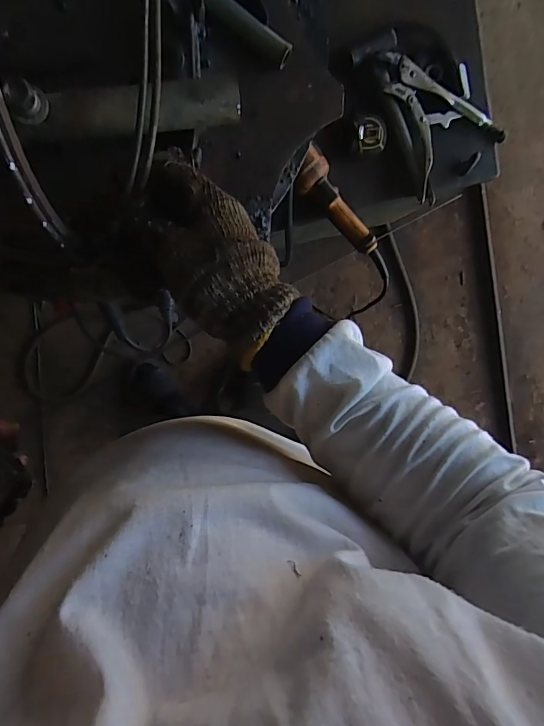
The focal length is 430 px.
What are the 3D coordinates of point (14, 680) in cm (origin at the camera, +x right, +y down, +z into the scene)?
(-11.5, 14.2, 19.5)

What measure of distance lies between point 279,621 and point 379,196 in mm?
657

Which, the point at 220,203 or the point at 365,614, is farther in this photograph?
the point at 220,203

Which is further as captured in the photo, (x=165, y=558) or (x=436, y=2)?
(x=436, y=2)

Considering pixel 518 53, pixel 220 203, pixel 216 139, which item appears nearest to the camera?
pixel 220 203

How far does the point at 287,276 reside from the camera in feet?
3.97

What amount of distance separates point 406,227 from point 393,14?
2.041 ft

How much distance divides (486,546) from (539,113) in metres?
1.44

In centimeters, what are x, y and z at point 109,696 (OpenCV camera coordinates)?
(-6.2, 12.8, 16.6)

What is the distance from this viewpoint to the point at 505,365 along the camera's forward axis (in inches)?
50.20

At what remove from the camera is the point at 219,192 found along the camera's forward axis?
0.31m

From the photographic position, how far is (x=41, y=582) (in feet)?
0.72

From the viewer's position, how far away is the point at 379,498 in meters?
0.29

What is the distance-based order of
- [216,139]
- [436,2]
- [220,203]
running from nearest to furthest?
[220,203] < [216,139] < [436,2]

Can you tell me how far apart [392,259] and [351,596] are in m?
1.14

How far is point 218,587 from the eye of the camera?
21.4 cm

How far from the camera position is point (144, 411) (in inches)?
49.15

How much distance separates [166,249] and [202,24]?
194mm

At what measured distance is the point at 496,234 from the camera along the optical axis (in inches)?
50.31

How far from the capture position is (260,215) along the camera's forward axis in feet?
1.24

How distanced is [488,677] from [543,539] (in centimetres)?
10.3

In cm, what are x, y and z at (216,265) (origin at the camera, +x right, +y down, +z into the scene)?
(-3.6, -6.3, 28.3)

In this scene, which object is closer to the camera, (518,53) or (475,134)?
(475,134)
